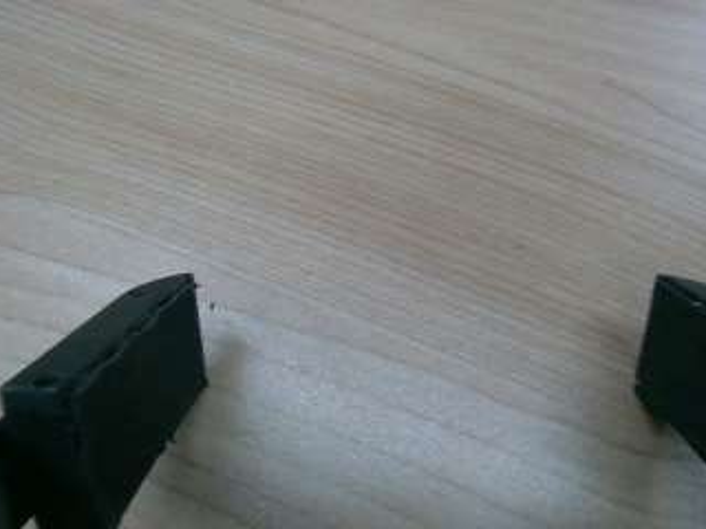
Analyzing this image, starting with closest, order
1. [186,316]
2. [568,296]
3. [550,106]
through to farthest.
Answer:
[186,316]
[568,296]
[550,106]

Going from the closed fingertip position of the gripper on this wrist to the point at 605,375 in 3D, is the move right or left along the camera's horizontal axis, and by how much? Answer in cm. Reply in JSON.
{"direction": "right", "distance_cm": 3.7}

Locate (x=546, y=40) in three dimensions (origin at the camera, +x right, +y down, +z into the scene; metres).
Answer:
(0.059, -0.068, 0.142)

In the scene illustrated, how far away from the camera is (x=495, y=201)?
11.6 cm

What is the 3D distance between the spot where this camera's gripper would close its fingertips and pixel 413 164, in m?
0.034

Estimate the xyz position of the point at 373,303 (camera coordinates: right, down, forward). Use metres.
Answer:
(0.005, 0.008, 0.105)

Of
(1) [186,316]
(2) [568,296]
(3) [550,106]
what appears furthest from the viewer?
(3) [550,106]

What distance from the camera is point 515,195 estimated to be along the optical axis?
0.384ft

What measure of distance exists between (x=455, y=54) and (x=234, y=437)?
0.120m

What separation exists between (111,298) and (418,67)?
4.01 inches

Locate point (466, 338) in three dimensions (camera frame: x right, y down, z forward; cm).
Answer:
(2.4, 1.6, 10.1)

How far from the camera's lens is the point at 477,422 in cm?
9.3

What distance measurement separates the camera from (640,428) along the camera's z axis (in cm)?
9.1

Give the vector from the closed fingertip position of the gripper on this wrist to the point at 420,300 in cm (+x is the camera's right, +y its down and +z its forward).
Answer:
(0.0, 0.2, -0.7)

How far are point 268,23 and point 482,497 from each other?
0.468ft

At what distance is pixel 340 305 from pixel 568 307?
50 millimetres

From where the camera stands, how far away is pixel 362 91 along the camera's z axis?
0.442 feet

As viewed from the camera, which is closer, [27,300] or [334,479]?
[334,479]

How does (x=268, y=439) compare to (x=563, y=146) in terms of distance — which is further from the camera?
(x=563, y=146)

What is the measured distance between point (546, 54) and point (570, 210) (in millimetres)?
56

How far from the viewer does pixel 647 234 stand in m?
0.110

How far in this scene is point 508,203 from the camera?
11.6 cm

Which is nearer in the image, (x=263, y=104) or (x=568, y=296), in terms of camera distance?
(x=568, y=296)

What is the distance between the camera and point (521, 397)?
0.311 ft

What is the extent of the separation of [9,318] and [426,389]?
0.298ft

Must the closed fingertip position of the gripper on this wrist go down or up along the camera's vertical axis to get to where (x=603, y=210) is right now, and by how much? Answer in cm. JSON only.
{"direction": "up", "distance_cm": 2.0}

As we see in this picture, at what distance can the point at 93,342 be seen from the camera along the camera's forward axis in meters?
0.064
